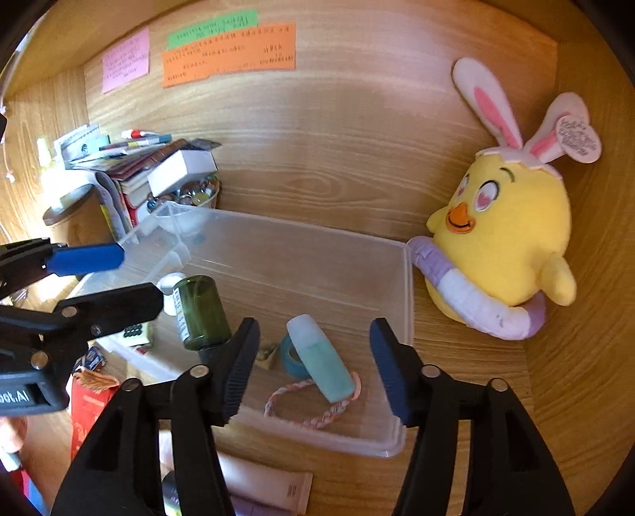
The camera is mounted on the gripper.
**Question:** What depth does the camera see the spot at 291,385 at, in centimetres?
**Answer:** ~17.6cm

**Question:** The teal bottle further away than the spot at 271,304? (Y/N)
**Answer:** N

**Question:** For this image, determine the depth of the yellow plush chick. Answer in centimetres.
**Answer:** ~13.7cm

